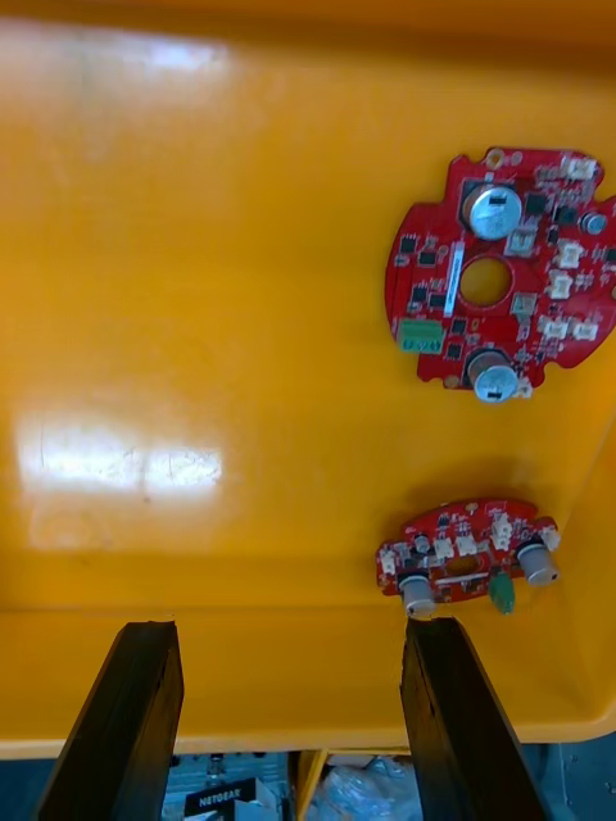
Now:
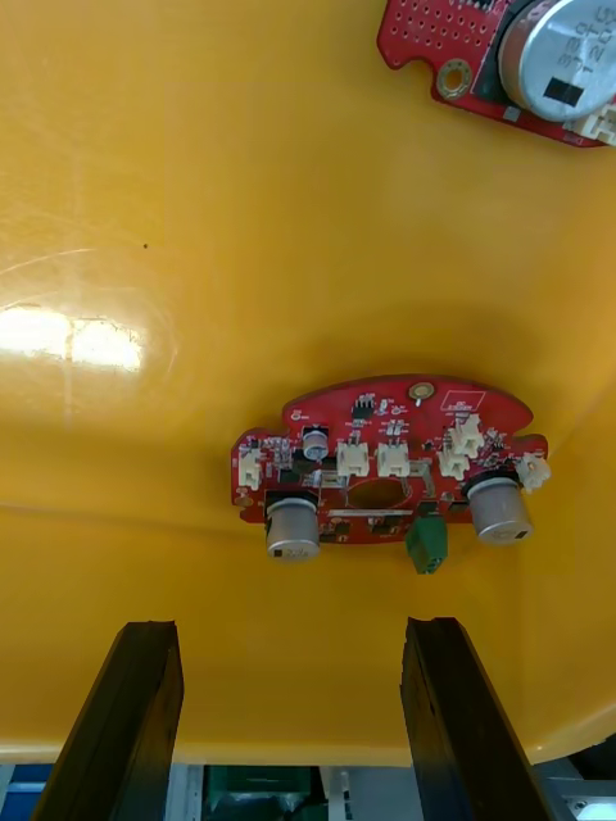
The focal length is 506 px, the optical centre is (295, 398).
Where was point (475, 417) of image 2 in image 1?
[505, 514]
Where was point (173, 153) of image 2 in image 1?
[336, 426]
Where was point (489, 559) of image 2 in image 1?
[547, 598]
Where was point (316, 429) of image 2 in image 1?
[421, 535]
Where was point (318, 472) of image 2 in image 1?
[426, 558]
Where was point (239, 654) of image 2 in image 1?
[400, 678]
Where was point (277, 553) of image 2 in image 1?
[411, 610]
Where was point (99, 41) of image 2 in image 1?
[305, 396]
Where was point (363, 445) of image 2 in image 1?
[448, 539]
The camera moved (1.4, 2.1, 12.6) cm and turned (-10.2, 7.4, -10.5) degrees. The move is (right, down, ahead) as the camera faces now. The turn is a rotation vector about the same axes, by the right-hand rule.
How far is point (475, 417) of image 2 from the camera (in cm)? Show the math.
Same point in image 1: (505, 514)
Lens distortion: small
With the camera's turn undone = (505, 514) rotated by (10.2, -7.4, 10.5) degrees = (413, 447)
Shift in x = 413 − 475 = -62 px
Pixels from centre = 413 − 295 = 118 px
Depth = (focal length × move right − pixels from centre × move ahead) / shift = (506 × 1.4 − 118 × 12.6) / (-62) = (708.4 − 1486.8) / (-62) = -778.4 / (-62) = 12.6 cm
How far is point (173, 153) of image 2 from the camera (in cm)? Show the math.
Same point in image 1: (336, 426)
Lens distortion: small
With the camera's turn undone = (336, 426) rotated by (10.2, -7.4, 10.5) degrees = (273, 337)
Shift in y = 337 − 153 = 184 px
Pixels from centre = 337 − 398 = -61 px
Depth = (focal length × move down − pixels from centre × move ahead) / shift = (506 × 2.1 − (-61) × 12.6) / 184 = (1062.6 − (-768.6)) / 184 = 1831.2 / 184 = 10.0 cm
